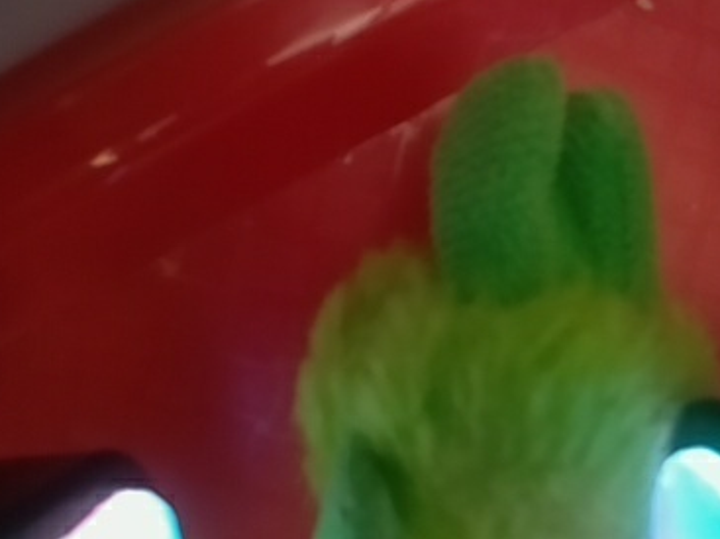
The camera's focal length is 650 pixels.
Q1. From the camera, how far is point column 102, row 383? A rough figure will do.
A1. Roughly 8 cm from the viewpoint.

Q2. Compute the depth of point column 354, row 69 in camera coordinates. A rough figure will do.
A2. Point column 354, row 69 sits about 7 cm away.

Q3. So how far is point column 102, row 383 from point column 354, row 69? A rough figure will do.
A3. Roughly 5 cm in a straight line.

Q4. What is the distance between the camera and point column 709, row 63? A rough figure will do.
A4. 8 cm or so.

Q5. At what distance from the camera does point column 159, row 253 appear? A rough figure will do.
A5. Maybe 8 cm.

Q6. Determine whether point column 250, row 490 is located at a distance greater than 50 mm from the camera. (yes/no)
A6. Yes

